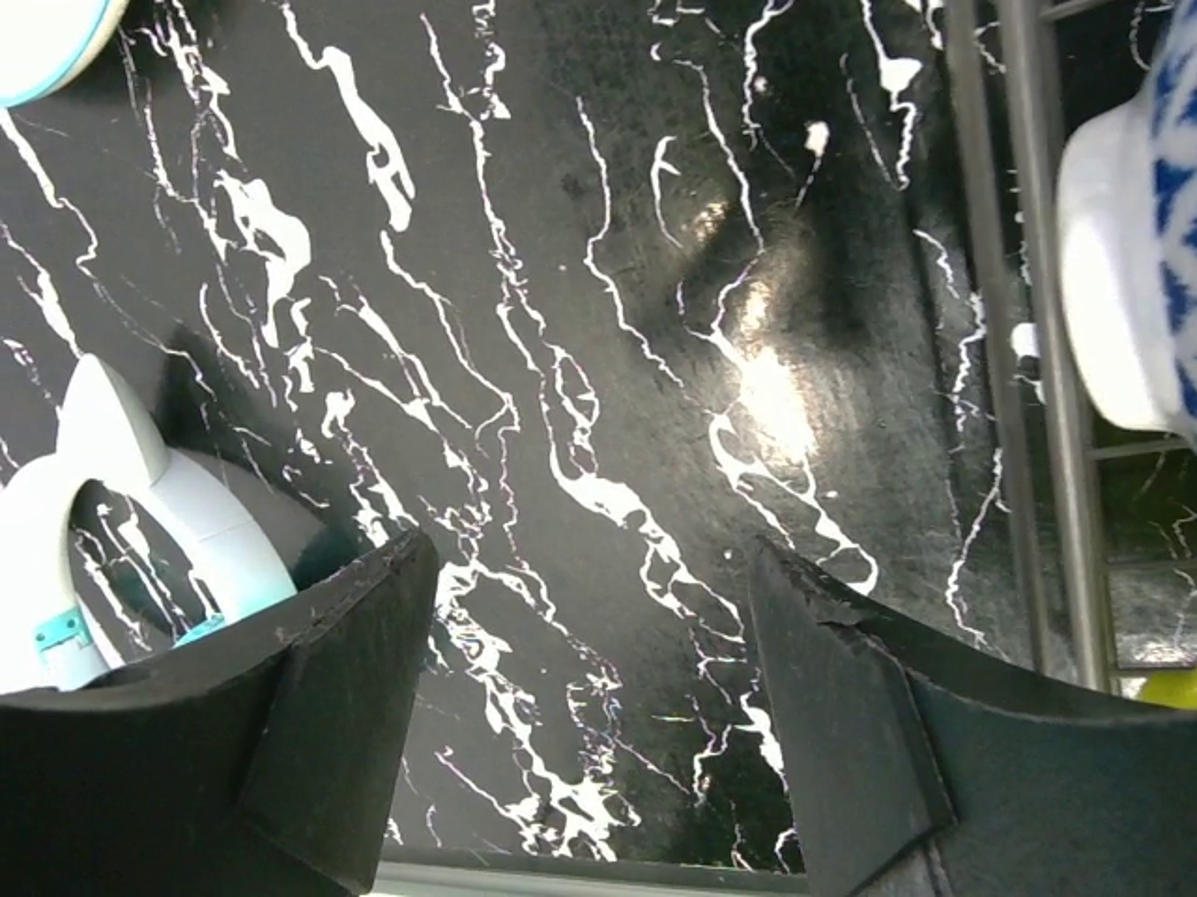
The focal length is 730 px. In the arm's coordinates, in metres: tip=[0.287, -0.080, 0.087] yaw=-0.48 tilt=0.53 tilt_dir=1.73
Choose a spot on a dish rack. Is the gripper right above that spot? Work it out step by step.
Dish rack: at (1070, 443)
Where the gripper would land: (683, 413)
Error right in the image ≈ 0.101 m
Error up in the image ≈ 0.007 m (as if seen from straight overhead; perspective puts the point's pixel below the landing spot)
Image right, in the arm's axes = (cos(yaw), sin(yaw)) = (cos(-0.48), sin(-0.48)) = (0.887, -0.462)
Image up, in the arm's axes = (-sin(yaw), cos(yaw)) = (0.462, 0.887)
Move = error right × image right + error up × image up = 0.101 × (0.887, -0.462) + 0.007 × (0.462, 0.887) = (0.093, -0.040) m
Target = tip + move = (0.287, -0.080) + (0.093, -0.040) = (0.380, -0.120) m
Length of the move = √(0.093² + (-0.040)²) = 0.101 m
Lined up (within 0.02 m)? 0.101 ≥ 0.02, so no
